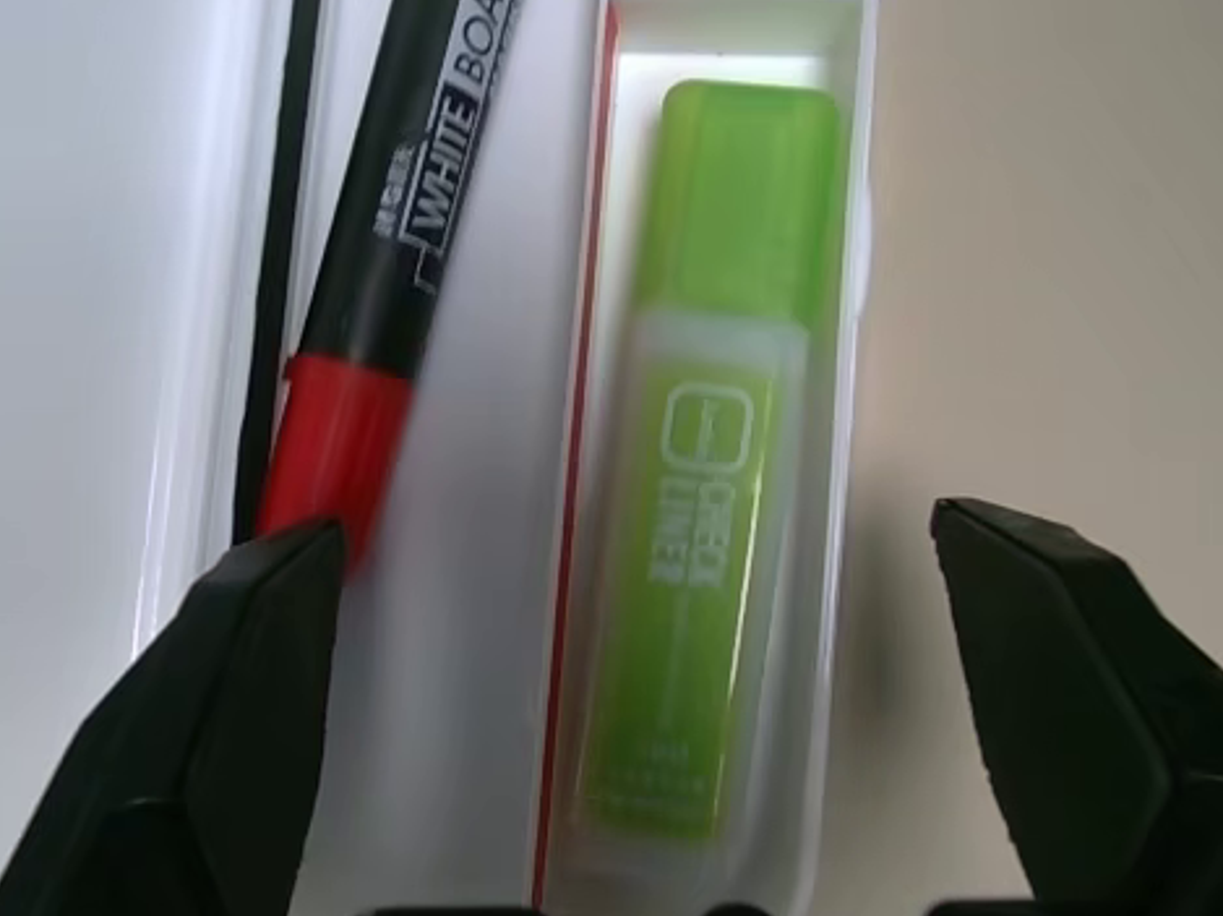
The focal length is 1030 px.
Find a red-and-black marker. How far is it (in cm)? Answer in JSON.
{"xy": [455, 1], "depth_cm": 14.8}
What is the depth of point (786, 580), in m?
0.15
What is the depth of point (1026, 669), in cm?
10.0
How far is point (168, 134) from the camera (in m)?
0.15
